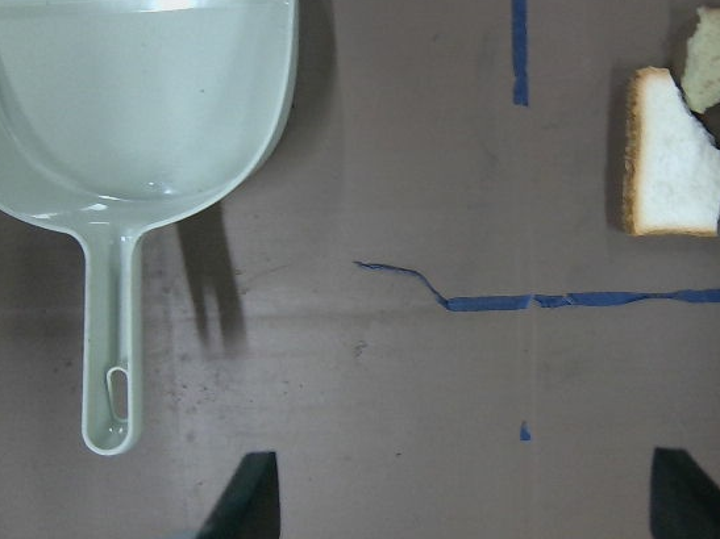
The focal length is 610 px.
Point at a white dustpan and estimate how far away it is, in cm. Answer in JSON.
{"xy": [144, 83], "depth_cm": 41.3}
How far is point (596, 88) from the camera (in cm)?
41.0
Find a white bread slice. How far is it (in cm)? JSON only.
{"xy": [679, 178], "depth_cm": 40.1}
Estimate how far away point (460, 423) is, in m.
0.439
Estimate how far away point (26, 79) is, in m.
0.412
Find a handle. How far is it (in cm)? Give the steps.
Position in the image: (112, 402)
Edge pixels: (110, 226), (110, 454)
Size in the image = 454 - 226 = 228 px
Real size: about 13.3 cm
Distance from the camera = focal length * real size / size in the image = 610 * 13.3 / 228 = 35.6 cm
